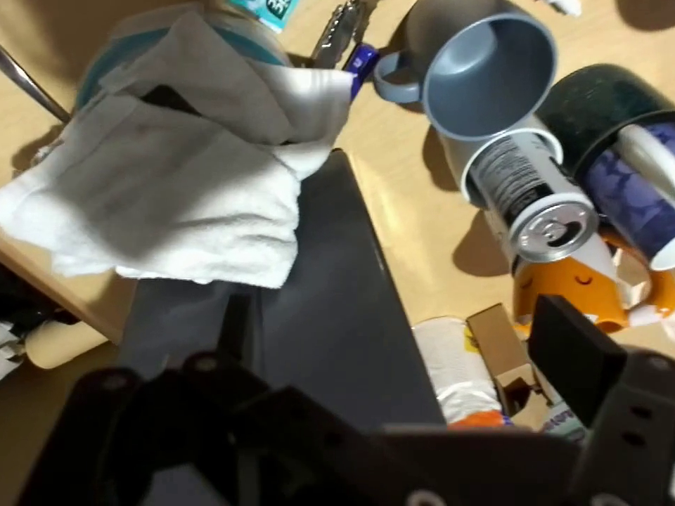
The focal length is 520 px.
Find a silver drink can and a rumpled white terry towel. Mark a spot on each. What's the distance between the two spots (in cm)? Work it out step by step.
Silver drink can: pixel (536, 194), depth ≈ 35.2 cm
Rumpled white terry towel: pixel (176, 197), depth ≈ 34.7 cm
Gap in the image plane ≈ 24.4 cm
Depth gap = 35.2 − 34.7 = 0.5 cm
Total distance = √(gap in the image plane² + depth gap²) = √(24.4² + 0.5²) = 24.4 cm
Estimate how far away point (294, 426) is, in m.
0.09
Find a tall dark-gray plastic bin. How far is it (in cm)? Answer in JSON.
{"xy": [325, 331], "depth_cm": 32.3}
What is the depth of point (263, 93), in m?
0.33
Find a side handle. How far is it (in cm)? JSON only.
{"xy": [399, 92], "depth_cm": 35.6}
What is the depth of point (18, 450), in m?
1.13
